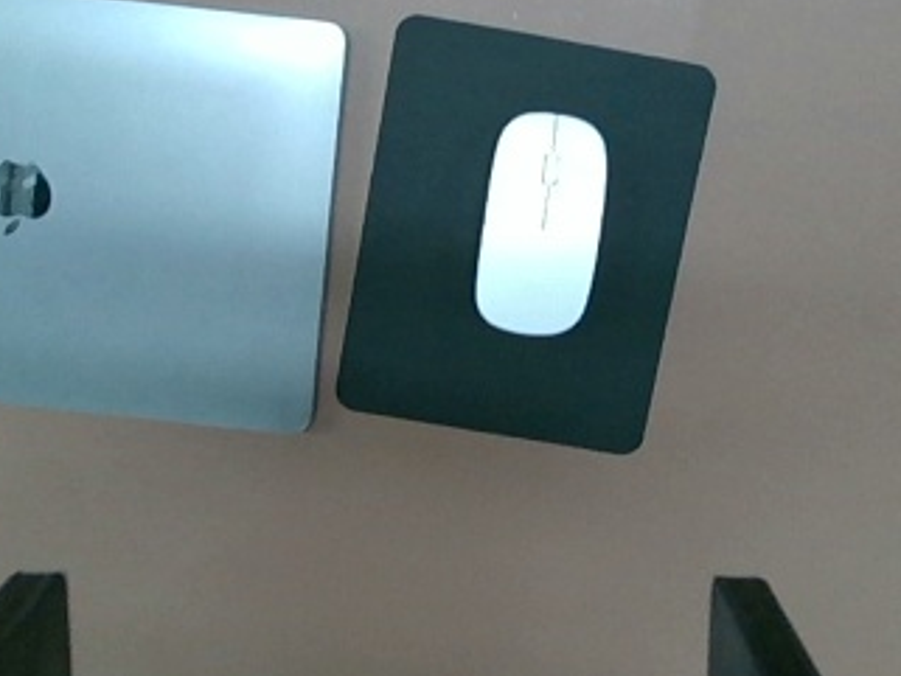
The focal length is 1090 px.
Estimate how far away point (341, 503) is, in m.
0.57
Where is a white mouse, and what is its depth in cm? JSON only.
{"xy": [548, 172], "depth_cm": 54.9}
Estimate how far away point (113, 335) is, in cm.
55.0
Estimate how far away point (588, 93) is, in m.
0.55
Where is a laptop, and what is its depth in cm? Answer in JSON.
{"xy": [18, 194], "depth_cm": 53.8}
